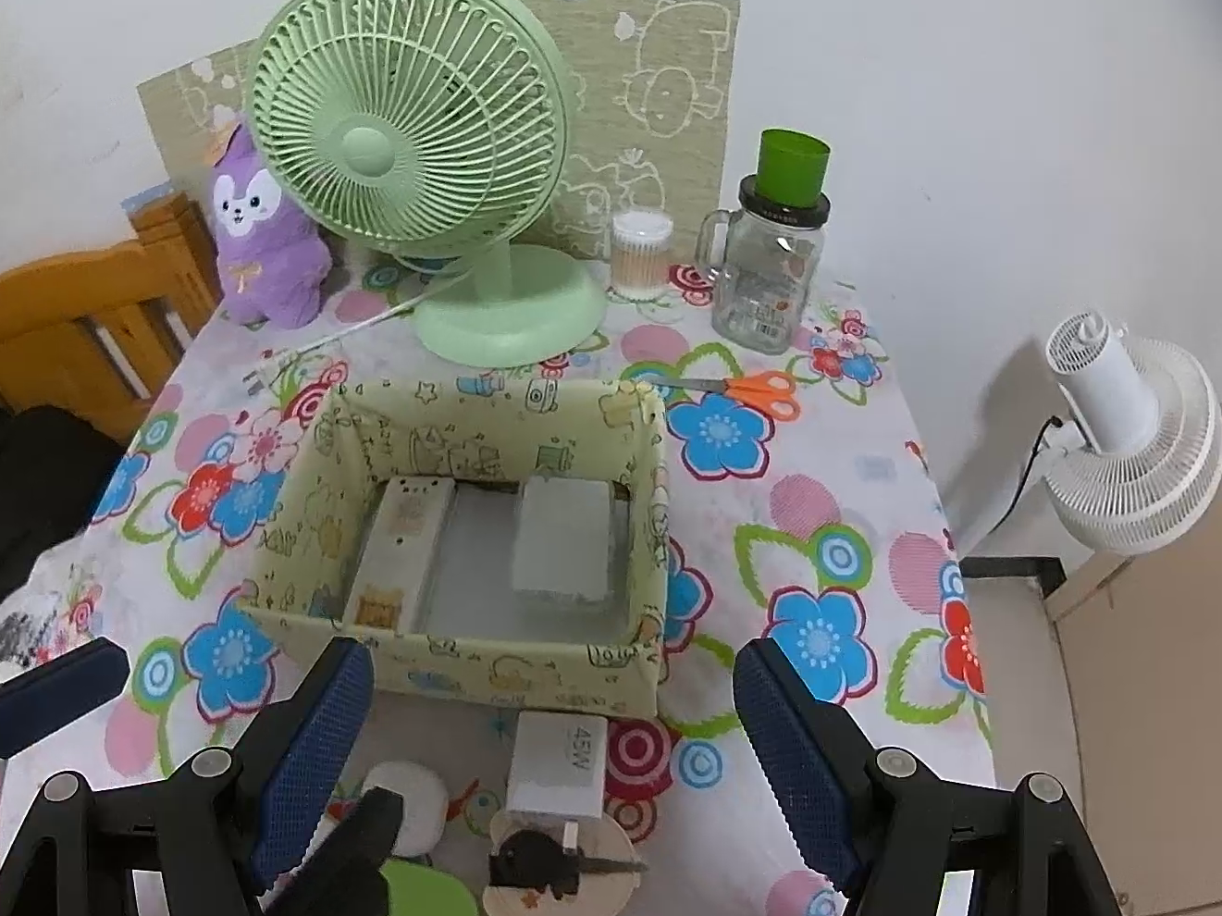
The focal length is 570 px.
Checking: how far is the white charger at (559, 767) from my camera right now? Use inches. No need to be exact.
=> 10 inches
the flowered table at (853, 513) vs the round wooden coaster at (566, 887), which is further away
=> the flowered table
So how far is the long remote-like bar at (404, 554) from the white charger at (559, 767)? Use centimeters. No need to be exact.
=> 15 centimeters
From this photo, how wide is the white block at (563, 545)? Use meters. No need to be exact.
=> 0.06 meters
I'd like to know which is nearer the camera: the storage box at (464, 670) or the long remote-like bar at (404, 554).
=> the storage box
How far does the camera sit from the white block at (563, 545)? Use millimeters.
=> 325 millimeters
